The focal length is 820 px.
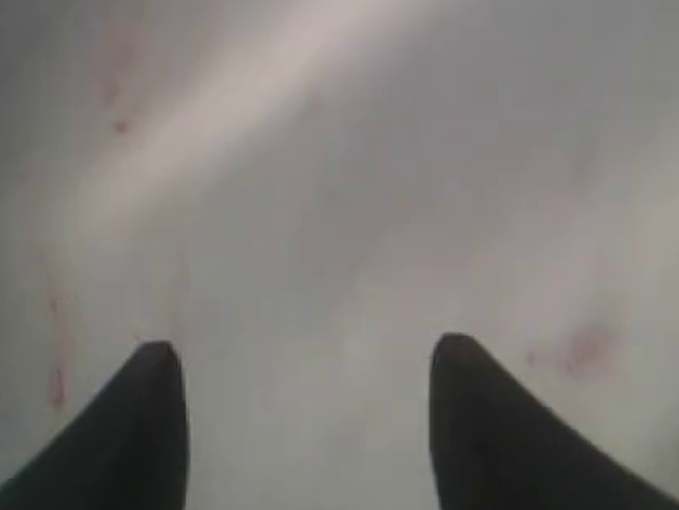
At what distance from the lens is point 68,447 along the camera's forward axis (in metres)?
0.09

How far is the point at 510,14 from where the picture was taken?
0.17 meters

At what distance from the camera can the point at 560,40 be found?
17.2 cm

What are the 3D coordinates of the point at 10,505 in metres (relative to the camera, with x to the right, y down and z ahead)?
(-0.031, 0.024, 0.078)

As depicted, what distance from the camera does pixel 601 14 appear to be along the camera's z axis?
0.17 metres

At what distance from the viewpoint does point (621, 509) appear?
0.08m

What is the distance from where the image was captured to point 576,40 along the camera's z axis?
0.17m

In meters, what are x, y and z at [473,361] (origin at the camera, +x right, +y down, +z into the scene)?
(0.017, 0.014, 0.109)

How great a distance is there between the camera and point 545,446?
8.8 centimetres

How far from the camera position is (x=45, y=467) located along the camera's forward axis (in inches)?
3.36

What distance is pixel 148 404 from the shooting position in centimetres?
9.8

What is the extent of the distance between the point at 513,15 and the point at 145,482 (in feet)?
0.41

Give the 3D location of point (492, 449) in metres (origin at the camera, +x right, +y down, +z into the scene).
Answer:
(0.016, 0.020, 0.090)
